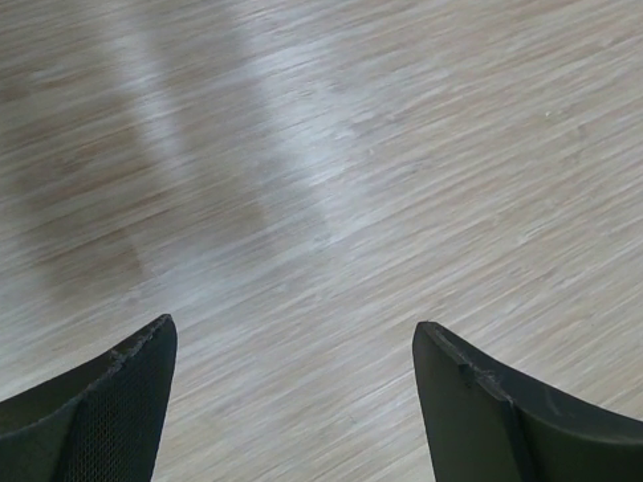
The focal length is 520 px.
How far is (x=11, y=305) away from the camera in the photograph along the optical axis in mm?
149

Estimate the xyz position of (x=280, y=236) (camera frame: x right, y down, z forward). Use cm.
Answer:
(-1.4, -0.2, 18.1)

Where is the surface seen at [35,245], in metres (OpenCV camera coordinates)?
(-0.082, 0.001, 0.146)

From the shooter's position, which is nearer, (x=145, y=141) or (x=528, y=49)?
(x=145, y=141)

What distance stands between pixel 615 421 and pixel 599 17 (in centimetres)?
19.1

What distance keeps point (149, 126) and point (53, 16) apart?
3.5 centimetres

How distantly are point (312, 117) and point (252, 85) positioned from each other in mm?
23

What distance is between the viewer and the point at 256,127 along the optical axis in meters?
0.164

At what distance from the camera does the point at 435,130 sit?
0.195 m

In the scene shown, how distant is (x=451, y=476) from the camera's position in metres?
0.113

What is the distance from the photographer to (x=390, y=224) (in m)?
0.202

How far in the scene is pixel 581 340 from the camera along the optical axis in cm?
29.4

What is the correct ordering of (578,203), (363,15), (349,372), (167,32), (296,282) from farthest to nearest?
(578,203), (349,372), (296,282), (363,15), (167,32)

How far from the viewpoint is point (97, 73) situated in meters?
0.138

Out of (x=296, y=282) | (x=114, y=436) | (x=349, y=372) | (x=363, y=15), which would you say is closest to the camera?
(x=114, y=436)

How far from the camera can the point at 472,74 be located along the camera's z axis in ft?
0.635

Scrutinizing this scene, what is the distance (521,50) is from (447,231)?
0.073 meters

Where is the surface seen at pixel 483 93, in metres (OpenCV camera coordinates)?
(0.061, -0.055, 0.199)

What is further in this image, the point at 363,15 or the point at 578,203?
the point at 578,203

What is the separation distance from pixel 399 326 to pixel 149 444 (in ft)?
0.423

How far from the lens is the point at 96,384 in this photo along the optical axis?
9.2 centimetres

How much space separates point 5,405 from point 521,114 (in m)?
0.200

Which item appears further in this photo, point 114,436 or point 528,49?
point 528,49
